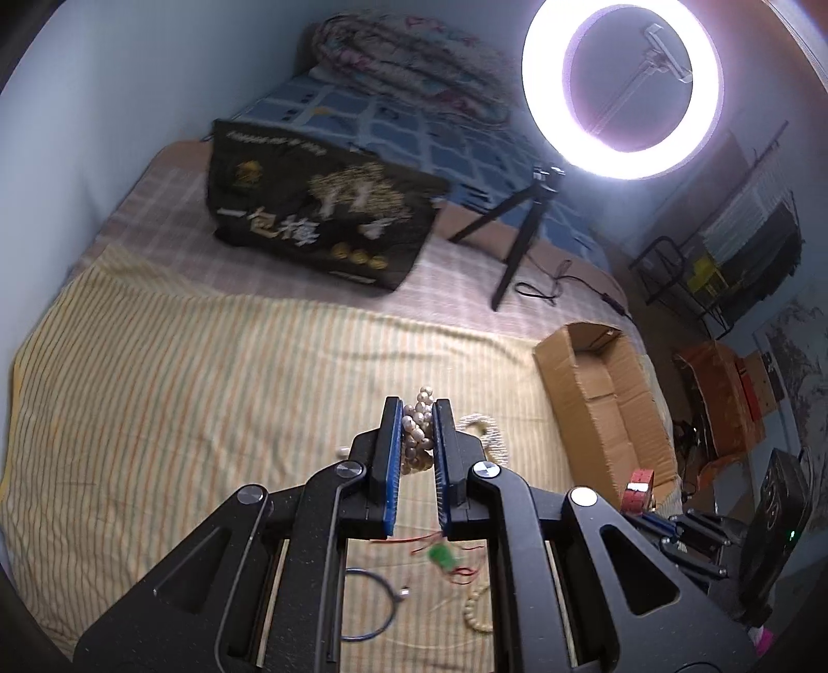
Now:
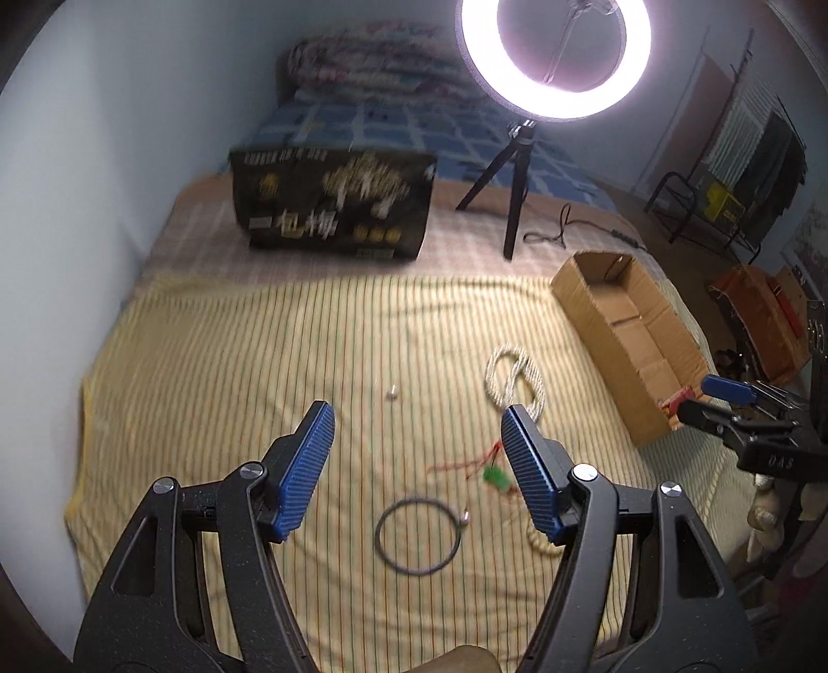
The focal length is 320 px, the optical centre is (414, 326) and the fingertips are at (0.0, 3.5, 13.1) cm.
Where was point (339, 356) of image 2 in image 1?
[290, 397]
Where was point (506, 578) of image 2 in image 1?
[437, 651]
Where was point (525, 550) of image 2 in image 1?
[459, 627]
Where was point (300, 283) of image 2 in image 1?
[262, 296]
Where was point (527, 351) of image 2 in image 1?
[497, 420]
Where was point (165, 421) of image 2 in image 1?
[91, 430]
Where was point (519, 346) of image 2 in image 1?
[490, 413]
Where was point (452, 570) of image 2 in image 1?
[383, 640]
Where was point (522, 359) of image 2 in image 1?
[491, 431]
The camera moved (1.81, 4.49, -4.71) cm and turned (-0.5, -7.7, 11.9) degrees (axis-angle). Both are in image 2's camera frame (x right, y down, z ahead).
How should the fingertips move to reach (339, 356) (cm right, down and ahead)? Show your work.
Same point in image 1: (290, 397)
Lens distortion: too large to triangulate
Estimated depth ~ 31.2 cm
Right of the camera ~ -7.5 cm
Down from the camera ~ 3.0 cm
From the fingertips = (right, down, depth) - fingertips = (-7.5, 3.0, 31.2) - (0.0, 3.5, 13.1) = (-7.5, -0.5, 18.1) cm
Between the fingers? no
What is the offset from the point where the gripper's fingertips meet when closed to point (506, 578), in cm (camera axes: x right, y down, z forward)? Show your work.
Same point in image 1: (437, 651)
Lens distortion: too large to triangulate
Estimated depth ~ 20.8 cm
Right of the camera ~ 8.1 cm
Down from the camera ~ 22.2 cm
From the fingertips = (right, down, depth) - fingertips = (8.1, 22.2, 20.8) - (0.0, 3.5, 13.1) = (8.1, 18.7, 7.7) cm
Between the fingers? no
